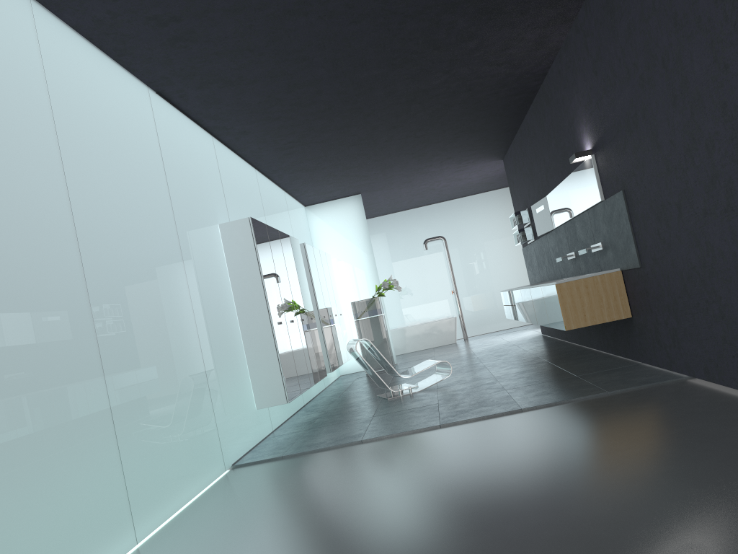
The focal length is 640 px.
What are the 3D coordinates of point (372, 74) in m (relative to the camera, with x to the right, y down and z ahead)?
(0.04, -2.43, 7.17)

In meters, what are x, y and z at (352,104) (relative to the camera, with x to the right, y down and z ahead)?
(-0.20, -2.34, 8.05)

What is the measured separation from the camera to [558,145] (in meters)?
8.71

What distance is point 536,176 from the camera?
1055 centimetres

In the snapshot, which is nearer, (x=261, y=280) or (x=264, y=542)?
(x=264, y=542)

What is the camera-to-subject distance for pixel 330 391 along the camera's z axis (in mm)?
11179

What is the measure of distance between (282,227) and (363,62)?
15.8 feet

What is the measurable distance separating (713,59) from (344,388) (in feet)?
26.6

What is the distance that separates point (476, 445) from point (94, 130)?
12.6 ft

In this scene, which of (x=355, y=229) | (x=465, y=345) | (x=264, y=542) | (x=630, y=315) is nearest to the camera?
(x=264, y=542)

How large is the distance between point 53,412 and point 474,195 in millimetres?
14953

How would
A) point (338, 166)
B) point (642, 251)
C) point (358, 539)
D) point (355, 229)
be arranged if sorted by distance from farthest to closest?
1. point (355, 229)
2. point (338, 166)
3. point (642, 251)
4. point (358, 539)

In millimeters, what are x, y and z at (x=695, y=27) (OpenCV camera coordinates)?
(2221, -1791, 4341)

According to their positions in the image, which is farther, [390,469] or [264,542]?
[390,469]

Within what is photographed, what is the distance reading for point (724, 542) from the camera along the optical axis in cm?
253

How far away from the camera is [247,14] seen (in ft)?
17.3

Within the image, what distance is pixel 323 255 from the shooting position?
1243 cm

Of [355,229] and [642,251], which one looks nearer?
[642,251]

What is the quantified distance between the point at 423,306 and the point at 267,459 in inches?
459

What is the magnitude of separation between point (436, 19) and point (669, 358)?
13.0 ft

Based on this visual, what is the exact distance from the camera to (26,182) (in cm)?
387

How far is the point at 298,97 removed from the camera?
737 cm

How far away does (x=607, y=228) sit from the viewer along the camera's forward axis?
7246mm
